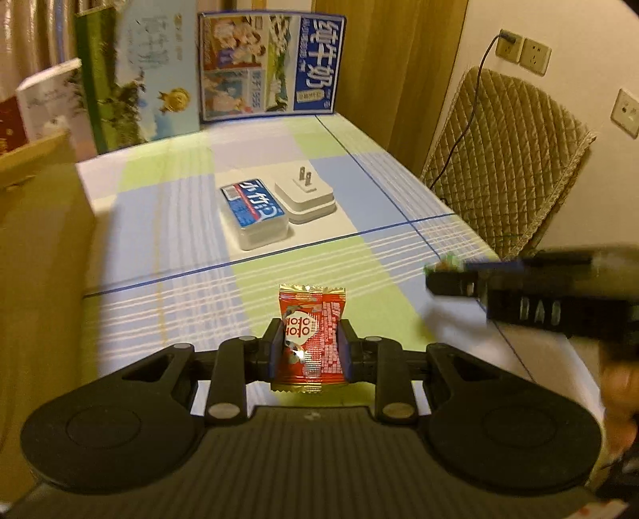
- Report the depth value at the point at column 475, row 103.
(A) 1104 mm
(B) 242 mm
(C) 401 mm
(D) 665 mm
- (D)
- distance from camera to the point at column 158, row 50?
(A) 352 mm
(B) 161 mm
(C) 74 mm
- (A)
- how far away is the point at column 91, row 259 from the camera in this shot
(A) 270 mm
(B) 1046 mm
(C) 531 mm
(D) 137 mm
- (A)
